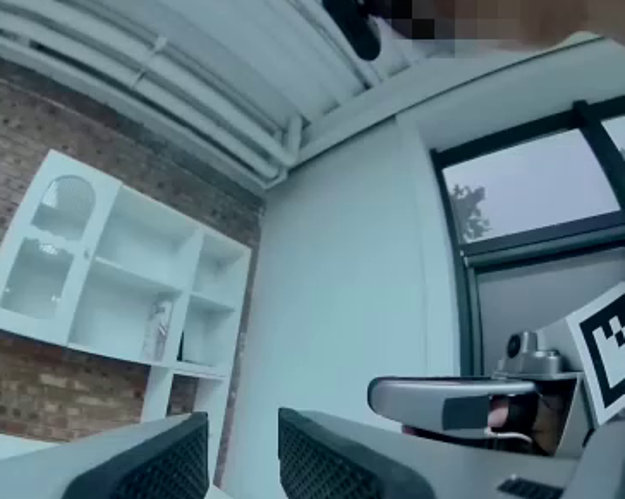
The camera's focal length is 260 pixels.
> Need the closer of the point at column 371, row 86 and the point at column 397, row 187 to the camera. Tell me briefly.
I'd say the point at column 397, row 187.
> Work out which of the point at column 177, row 165 and the point at column 321, row 163 is closer to the camera. Tell me briefly.
I'd say the point at column 177, row 165.
> In this picture, how far from the camera is the point at column 414, row 119? Report lengths in m. Tell me briefly.
Roughly 1.39 m.
> what is distance of the point at column 174, row 182 to the camera
Report lengths in m. Tell me briefly.
The point at column 174, row 182 sits about 1.34 m away.
> I want to know how far the point at column 361, row 117 is from the camera. Report lengths in m. Tell me briefly.
Roughly 1.50 m.
